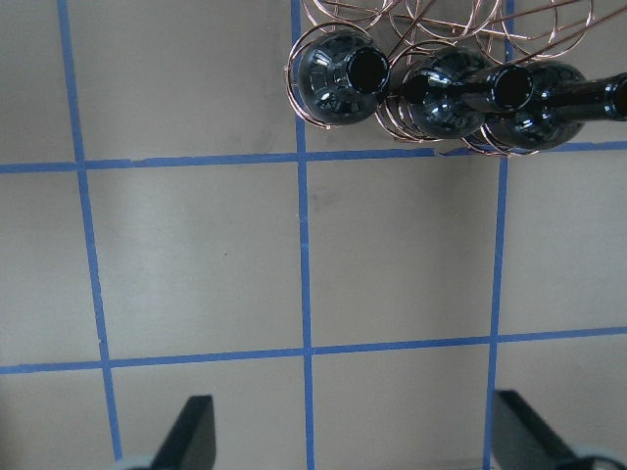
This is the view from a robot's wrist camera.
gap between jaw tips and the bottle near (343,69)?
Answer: 0.197 meters
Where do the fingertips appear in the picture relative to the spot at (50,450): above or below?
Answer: above
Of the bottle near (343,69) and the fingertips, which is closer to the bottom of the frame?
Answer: the fingertips
